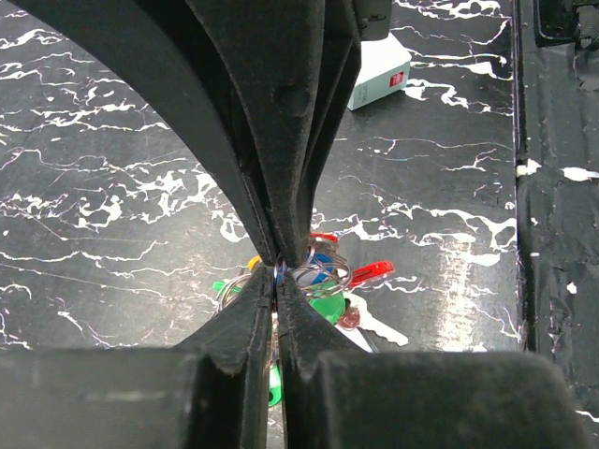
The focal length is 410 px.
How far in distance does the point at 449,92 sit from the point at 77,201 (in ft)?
1.106

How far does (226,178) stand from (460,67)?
321 mm

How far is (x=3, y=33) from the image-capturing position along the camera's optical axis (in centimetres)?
47.2

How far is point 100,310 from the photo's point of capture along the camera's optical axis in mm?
300

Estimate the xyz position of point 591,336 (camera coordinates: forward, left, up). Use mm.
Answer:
(258, -182, -70)

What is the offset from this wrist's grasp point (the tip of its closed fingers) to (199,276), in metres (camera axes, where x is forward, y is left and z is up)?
(0.154, 0.066, -0.020)

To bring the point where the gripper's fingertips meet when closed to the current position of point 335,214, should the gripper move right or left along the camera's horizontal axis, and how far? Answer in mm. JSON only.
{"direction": "right", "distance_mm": 37}

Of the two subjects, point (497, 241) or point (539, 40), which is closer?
point (497, 241)

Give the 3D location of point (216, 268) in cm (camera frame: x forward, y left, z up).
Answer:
(30.4, 6.3, -3.4)

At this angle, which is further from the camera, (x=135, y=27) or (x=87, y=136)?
(x=87, y=136)

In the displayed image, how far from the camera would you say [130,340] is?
28.7 cm

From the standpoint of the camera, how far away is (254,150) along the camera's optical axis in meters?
0.106

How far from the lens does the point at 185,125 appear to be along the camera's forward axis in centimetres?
9.6

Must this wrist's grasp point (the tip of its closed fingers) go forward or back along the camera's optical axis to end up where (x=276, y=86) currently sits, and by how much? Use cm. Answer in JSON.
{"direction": "back", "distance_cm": 6.7}

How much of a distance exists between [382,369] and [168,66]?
7.0 centimetres

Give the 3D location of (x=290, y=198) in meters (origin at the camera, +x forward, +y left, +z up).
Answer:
(0.115, 0.003, 0.007)

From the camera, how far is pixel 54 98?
1.342ft

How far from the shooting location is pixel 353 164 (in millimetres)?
330

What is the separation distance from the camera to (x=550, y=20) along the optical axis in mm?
368

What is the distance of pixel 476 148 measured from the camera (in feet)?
1.062

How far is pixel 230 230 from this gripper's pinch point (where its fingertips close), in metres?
0.174

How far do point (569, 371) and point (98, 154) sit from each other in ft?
1.317

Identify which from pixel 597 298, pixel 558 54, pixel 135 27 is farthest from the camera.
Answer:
pixel 558 54

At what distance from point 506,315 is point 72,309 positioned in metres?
0.312

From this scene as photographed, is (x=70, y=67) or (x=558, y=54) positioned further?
(x=70, y=67)

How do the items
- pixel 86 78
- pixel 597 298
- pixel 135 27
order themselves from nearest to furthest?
pixel 135 27, pixel 597 298, pixel 86 78

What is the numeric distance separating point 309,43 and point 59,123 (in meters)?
0.409
